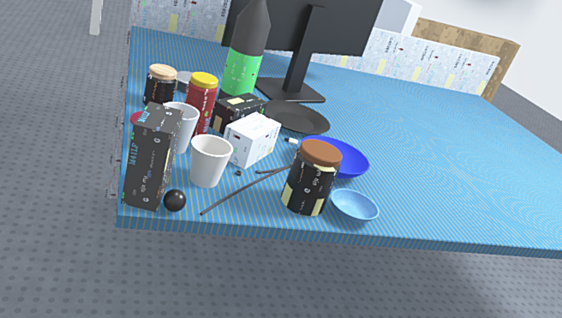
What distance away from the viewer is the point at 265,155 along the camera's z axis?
1.09 metres

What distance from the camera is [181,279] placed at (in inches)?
67.76

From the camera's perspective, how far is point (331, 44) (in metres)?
1.50

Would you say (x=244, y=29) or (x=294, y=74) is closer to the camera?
(x=244, y=29)

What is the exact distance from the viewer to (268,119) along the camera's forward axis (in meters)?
1.09

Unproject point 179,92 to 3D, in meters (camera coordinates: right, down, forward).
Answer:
(-0.273, -0.180, 1.265)

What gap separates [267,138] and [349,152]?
0.24 metres

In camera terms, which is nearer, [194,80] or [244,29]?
[194,80]

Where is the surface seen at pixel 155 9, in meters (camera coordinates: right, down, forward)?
(-0.437, -0.519, 1.630)

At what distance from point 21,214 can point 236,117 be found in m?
1.13

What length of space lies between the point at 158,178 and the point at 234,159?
0.872ft

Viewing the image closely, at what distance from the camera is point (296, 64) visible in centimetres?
142.7

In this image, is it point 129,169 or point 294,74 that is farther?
point 294,74

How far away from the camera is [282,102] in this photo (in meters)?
1.36

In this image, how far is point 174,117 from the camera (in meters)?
0.79

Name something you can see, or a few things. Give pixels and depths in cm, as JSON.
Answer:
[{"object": "cup", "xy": [206, 164], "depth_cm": 87.8}, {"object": "monitor", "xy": [312, 3], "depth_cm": 136.7}, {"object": "box", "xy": [251, 139], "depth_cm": 98.2}, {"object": "ball", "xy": [174, 200], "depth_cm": 79.9}]

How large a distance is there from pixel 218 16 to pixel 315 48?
1.435 feet

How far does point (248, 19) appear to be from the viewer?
1157 mm
